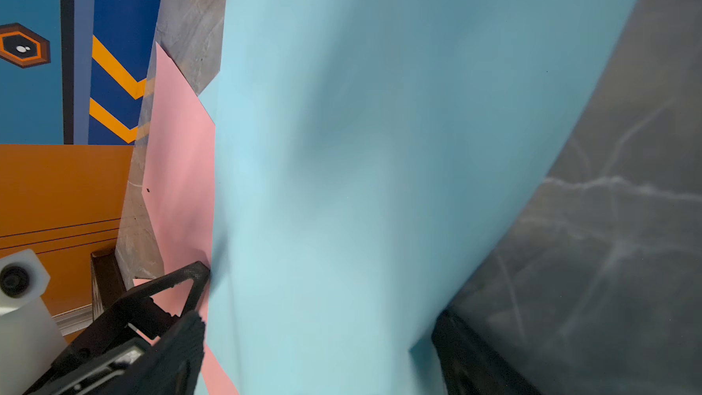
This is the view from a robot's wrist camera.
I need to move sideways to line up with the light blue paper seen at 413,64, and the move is 3.4 cm right.
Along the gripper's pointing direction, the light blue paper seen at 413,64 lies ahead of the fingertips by 4.5 cm.
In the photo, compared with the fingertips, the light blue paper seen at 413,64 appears higher.
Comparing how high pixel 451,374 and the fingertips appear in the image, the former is lower.
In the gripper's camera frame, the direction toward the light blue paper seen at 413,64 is up.
